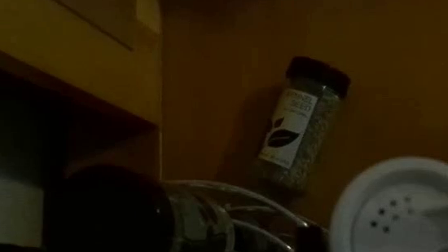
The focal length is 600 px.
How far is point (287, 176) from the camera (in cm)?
39.9
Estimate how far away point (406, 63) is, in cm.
43.0
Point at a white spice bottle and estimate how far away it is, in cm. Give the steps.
Position in the image: (314, 92)
Opposite edges: (274, 185), (324, 63)
Size in pixels = sqrt((324 - 274)^2 + (185 - 63)^2) = 132 px
Physical size: about 8.9 cm
Depth = focal length * physical size / size in pixels = 600 * 8.9 / 132 = 40.5 cm
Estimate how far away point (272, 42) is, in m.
0.454
